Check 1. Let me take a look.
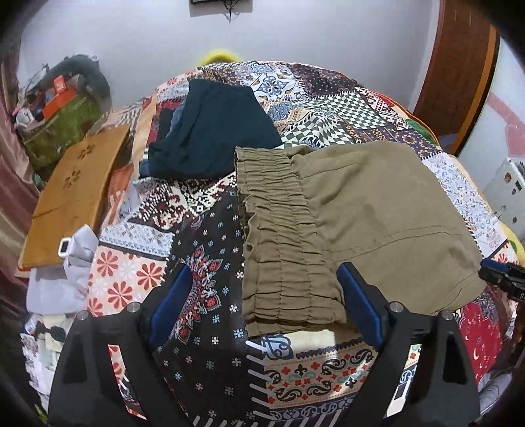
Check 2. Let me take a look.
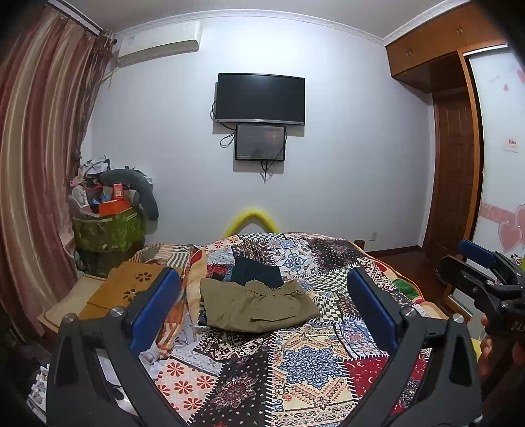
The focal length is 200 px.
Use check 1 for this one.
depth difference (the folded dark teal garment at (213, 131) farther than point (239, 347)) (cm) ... 26.6
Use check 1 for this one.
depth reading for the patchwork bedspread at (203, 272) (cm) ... 17.1
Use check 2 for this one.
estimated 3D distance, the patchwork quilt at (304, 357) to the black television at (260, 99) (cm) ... 163.8
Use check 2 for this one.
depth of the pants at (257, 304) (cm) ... 53.7
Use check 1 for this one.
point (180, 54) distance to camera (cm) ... 99.6
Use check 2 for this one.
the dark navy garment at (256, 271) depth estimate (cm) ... 72.1
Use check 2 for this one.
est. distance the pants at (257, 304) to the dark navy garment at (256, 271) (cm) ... 19.0
